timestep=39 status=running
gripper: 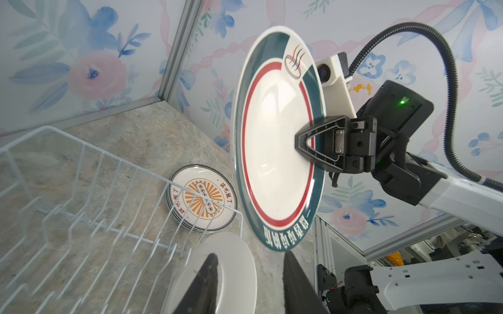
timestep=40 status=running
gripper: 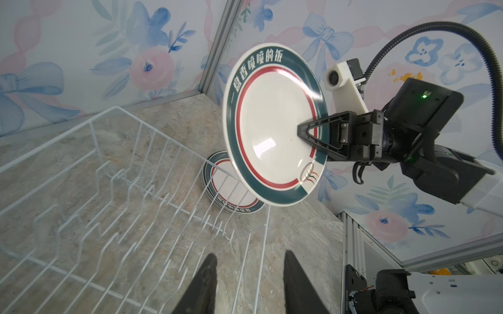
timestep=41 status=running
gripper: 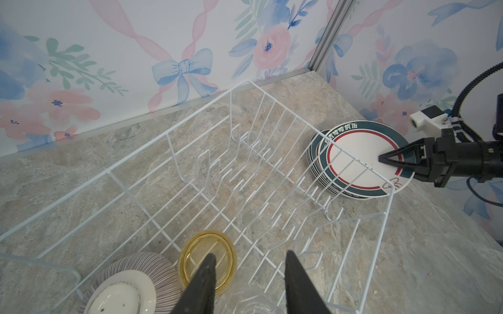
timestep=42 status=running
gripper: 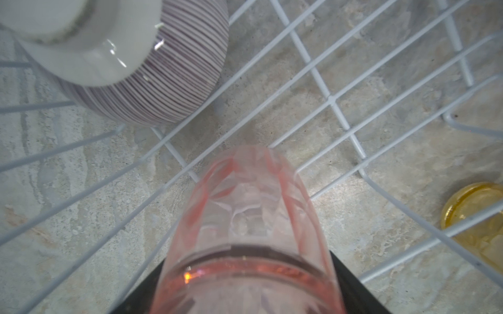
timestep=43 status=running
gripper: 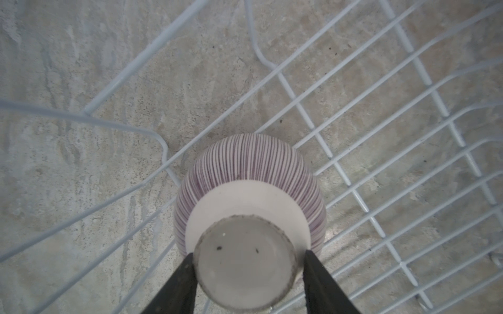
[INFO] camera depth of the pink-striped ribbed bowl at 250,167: 100 mm.
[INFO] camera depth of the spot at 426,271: 168 mm.
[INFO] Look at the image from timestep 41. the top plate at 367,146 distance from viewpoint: 410 mm.
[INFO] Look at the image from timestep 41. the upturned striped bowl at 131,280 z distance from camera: 201 mm.
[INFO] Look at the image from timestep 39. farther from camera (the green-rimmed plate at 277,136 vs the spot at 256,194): The green-rimmed plate at 277,136.
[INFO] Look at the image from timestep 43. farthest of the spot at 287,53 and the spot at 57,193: The spot at 57,193.
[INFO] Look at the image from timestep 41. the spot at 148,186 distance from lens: 330 mm.
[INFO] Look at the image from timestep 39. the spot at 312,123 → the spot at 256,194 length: 120 mm.
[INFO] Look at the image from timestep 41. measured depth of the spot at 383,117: 579 mm.
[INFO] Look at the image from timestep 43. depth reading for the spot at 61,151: 166 mm.
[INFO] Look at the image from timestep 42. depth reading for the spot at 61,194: 168 mm.
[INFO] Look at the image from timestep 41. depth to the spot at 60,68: 283 mm.
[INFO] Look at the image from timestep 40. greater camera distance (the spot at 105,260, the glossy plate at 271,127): The spot at 105,260.
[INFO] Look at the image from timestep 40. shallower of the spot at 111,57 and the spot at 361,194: The spot at 111,57.
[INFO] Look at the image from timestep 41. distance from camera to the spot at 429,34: 434 mm.
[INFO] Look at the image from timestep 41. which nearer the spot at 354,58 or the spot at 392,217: The spot at 392,217.
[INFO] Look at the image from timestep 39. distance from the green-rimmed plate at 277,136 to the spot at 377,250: 809 mm.
